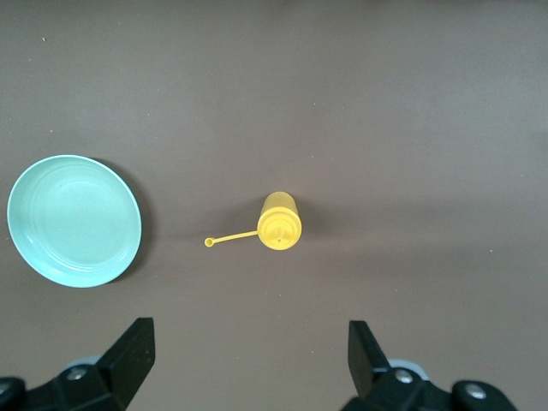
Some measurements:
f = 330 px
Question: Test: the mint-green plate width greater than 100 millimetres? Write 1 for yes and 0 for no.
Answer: 1

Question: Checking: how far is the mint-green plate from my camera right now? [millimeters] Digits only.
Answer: 500

